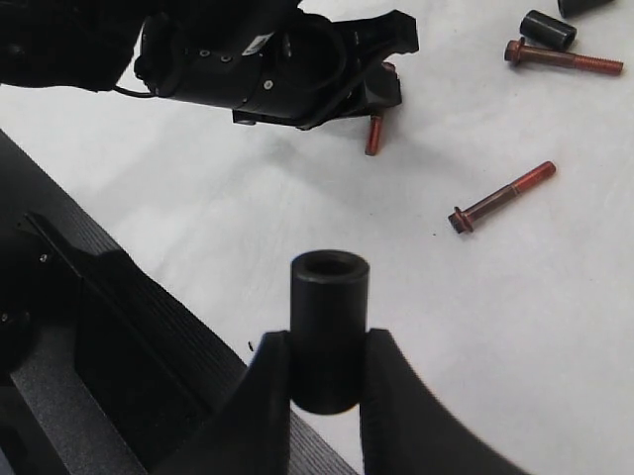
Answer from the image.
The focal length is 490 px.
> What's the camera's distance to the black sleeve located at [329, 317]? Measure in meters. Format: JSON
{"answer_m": 0.102}
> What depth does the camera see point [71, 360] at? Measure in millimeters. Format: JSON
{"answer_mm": 459}
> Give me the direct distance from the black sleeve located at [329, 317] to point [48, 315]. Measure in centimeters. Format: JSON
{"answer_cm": 48.2}
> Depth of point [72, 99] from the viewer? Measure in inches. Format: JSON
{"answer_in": 22.8}
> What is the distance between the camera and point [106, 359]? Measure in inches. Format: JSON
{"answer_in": 17.4}
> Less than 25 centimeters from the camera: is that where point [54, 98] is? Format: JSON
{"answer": false}
